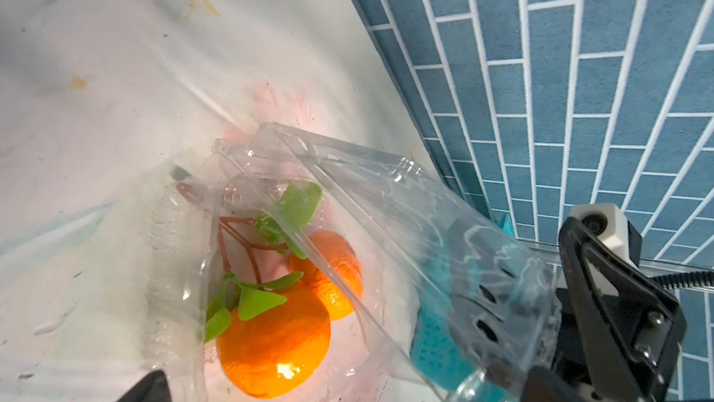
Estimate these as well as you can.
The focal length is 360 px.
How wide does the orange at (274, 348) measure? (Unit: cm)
~3.9 centimeters
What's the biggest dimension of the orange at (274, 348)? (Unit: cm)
~5.7 centimeters
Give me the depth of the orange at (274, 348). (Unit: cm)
~17.7 centimeters
